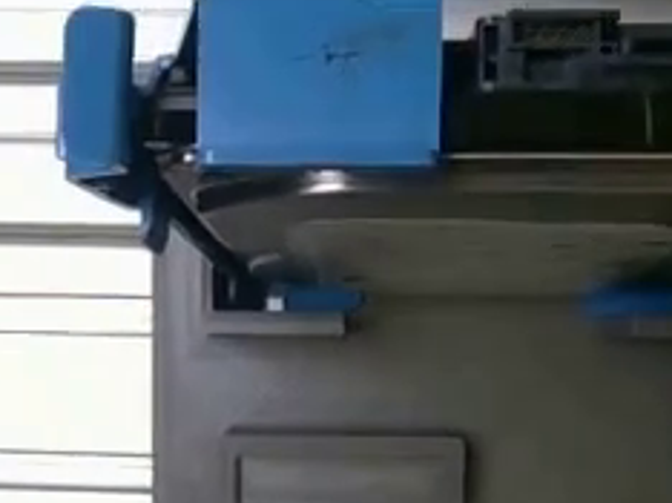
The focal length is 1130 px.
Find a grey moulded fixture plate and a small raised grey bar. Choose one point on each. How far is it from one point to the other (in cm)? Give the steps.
Grey moulded fixture plate: at (587, 438), depth ≈ 27.1 cm
Small raised grey bar: at (346, 467), depth ≈ 26.6 cm
Difference in the image plane ≈ 5.8 cm
Depth difference = 27.1 − 26.6 = 0.5 cm
Distance = √(difference in the image plane² + depth difference²) = √(5.8² + 0.5²) = 5.8 cm
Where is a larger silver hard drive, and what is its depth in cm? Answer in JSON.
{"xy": [587, 153], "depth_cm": 12.4}
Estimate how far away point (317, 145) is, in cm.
11.9
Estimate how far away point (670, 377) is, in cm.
26.9
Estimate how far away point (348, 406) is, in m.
0.273
